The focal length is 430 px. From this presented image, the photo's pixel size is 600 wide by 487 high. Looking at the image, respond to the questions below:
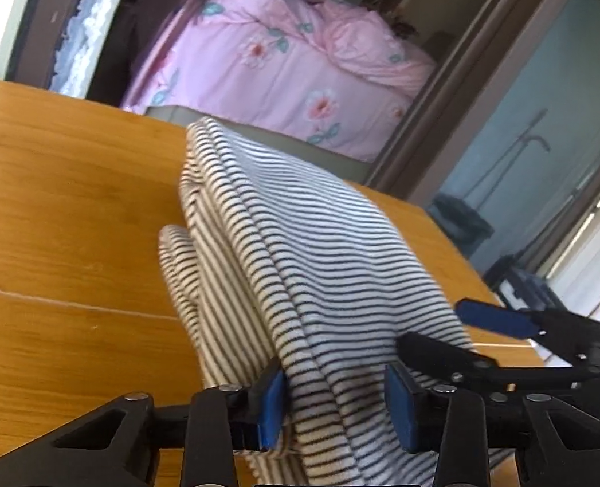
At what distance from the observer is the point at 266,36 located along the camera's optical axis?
1.14 meters

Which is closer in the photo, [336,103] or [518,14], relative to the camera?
[518,14]

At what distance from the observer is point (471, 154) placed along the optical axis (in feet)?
5.29

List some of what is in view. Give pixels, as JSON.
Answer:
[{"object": "striped garment", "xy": [310, 255]}]

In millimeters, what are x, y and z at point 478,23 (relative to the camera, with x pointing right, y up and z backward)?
(369, 479, -772)

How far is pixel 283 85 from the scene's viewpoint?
4.172 feet

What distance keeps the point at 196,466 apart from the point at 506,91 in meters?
0.95

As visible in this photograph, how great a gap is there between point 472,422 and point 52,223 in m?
0.24

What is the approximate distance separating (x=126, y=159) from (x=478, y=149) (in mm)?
1563

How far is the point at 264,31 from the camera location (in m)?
1.13

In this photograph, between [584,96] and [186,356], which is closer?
[186,356]

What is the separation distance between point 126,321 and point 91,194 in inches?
4.41

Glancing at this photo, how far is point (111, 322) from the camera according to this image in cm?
19.7

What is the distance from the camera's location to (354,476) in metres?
0.12

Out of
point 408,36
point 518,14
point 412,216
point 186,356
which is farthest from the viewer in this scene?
point 408,36

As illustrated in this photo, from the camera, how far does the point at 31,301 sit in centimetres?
17.8

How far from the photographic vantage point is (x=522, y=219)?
1445mm

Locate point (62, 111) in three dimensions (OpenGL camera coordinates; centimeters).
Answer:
(-21.9, 12.2, -33.5)
